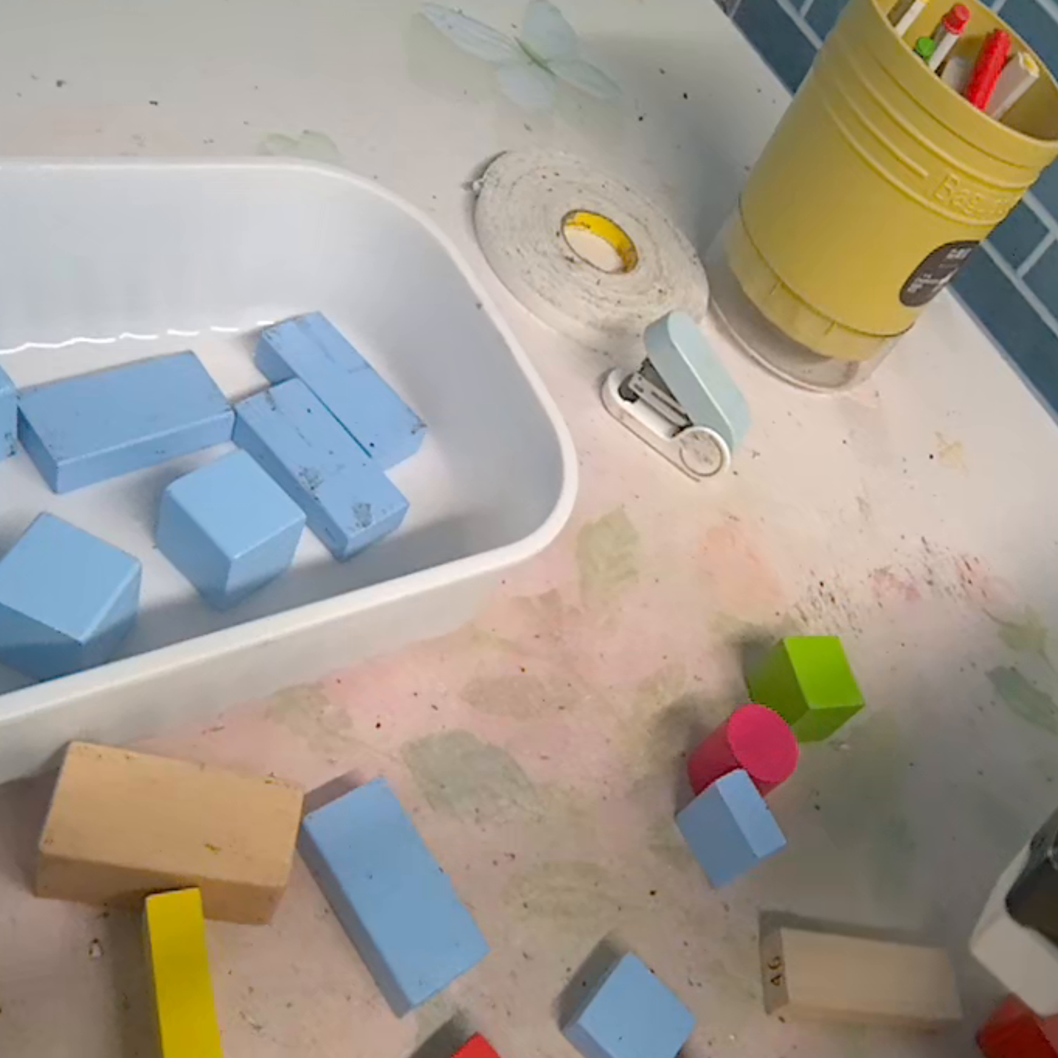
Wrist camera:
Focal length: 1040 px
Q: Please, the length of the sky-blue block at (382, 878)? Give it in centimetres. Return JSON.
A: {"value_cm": 6.0}
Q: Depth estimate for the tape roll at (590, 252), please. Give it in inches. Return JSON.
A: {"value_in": 20.4}
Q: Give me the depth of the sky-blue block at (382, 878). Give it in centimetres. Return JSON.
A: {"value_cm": 30.2}
